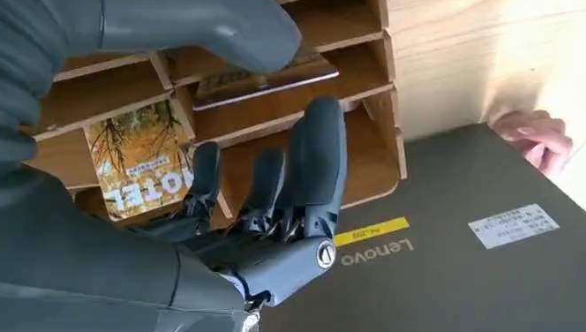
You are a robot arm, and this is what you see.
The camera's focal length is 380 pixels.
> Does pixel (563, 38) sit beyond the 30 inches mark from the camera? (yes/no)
No.
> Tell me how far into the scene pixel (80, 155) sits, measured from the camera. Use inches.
7.7 inches.
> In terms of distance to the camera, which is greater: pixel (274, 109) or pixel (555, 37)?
Pixel (555, 37).
